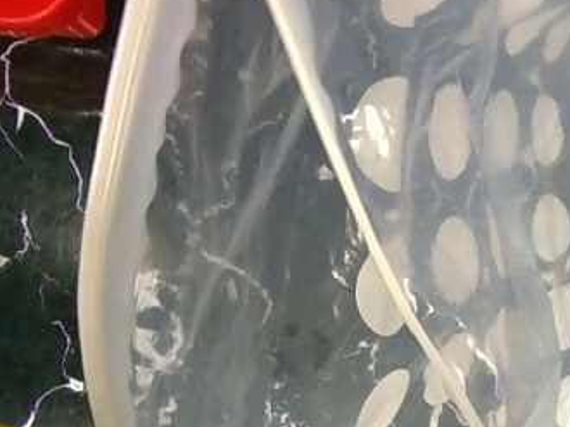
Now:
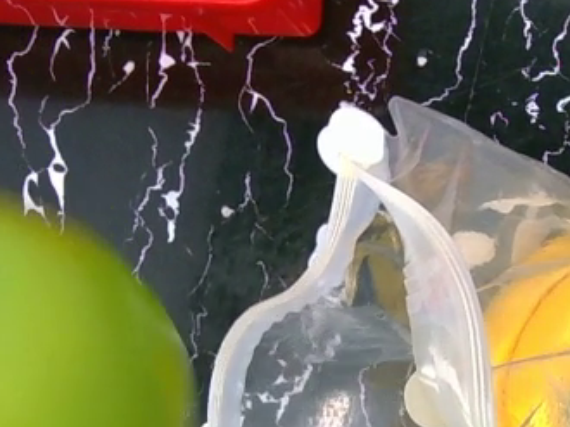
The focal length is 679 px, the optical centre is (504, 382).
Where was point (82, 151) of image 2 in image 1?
out of view
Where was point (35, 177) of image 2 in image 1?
out of view
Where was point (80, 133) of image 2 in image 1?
out of view
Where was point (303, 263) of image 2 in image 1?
hidden
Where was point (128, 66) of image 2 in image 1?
out of view
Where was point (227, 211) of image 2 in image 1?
out of view
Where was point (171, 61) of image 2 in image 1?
out of view
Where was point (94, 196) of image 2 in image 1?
out of view
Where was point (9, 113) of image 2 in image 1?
out of view
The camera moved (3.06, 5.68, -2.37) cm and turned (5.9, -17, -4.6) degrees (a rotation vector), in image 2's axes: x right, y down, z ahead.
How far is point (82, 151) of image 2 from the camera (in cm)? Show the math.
In image 1: out of view, so can't triangulate
Depth by eye ≈ 35.5 cm
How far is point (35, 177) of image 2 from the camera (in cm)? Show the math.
In image 1: out of view, so can't triangulate
Depth by eye ≈ 35.9 cm
